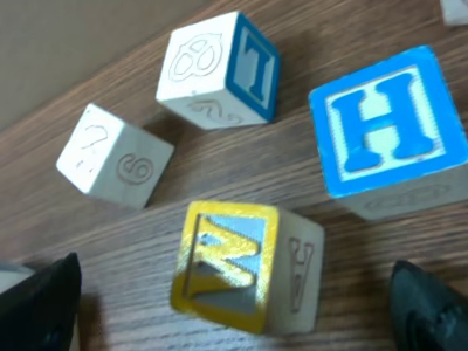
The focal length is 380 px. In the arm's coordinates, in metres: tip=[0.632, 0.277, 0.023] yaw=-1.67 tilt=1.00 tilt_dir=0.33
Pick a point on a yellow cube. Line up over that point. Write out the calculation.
Yellow cube: at (247, 275)
Spot straight below the gripper: (239, 280)
Gap right in the image ≈ 0.002 m
Gap up in the image ≈ 0.000 m
Image right, in the arm's axes = (cos(yaw), sin(yaw)) = (cos(-1.67), sin(-1.67)) = (-0.099, -0.995)
Image up, in the arm's axes = (-sin(yaw), cos(yaw)) = (0.995, -0.099)
Move = gap right × image right + gap up × image up = 0.002 × (-0.099, -0.995) + 0.000 × (0.995, -0.099) = (0.000, -0.002) m
Goal = tip + move = (0.632, 0.277) + (0.000, -0.002) = (0.632, 0.275) m
Length of the move = √(0.000² + (-0.002)²) = 0.002 m
Lined up before the move (within 0.02 m)? 0.002 < 0.02, so yes
